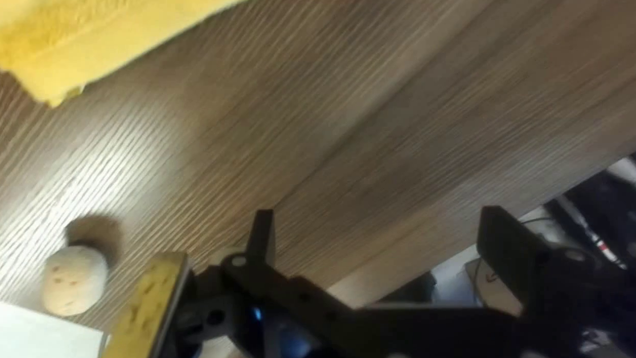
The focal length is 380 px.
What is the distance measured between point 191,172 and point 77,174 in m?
0.067

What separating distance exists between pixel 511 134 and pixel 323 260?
0.539 feet

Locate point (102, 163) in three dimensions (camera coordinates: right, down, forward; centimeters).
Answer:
(-12.8, -0.9, 22.3)

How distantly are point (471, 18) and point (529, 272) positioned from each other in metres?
0.129

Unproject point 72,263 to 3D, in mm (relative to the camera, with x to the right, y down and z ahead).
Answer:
(-169, 58, 256)

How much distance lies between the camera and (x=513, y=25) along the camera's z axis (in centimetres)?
19.2

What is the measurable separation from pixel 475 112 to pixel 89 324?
14.15 inches

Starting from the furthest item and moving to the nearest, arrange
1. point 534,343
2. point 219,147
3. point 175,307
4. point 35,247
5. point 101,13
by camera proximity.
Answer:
point 35,247
point 219,147
point 101,13
point 175,307
point 534,343

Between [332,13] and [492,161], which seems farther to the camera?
[492,161]

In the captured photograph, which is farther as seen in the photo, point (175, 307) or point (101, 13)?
point (101, 13)

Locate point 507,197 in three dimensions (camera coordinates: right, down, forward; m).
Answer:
(0.138, 0.014, 0.275)

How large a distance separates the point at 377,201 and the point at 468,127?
0.252 feet

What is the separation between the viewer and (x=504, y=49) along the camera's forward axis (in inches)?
7.87

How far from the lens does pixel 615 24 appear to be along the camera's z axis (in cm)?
19.6

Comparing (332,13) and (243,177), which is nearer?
(332,13)

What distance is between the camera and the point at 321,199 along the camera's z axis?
260 mm

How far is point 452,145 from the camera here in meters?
0.239

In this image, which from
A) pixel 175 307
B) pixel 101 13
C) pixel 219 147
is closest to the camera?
pixel 175 307

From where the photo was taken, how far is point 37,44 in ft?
0.562

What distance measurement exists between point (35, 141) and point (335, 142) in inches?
6.69

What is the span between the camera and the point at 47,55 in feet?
0.573

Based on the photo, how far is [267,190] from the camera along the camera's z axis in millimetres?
250

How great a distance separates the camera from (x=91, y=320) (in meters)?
0.329
